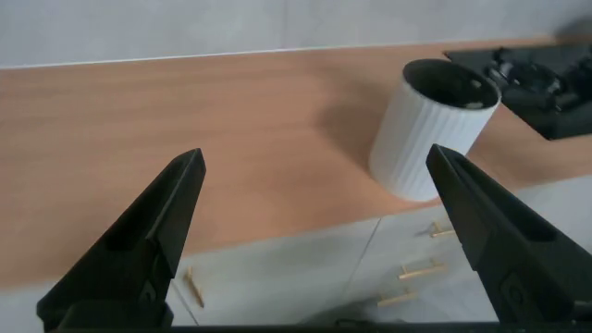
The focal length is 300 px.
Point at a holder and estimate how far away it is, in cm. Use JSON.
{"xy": [421, 129], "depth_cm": 42.8}
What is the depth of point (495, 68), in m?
0.91
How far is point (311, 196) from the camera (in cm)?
52.3
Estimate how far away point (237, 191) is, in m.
0.52
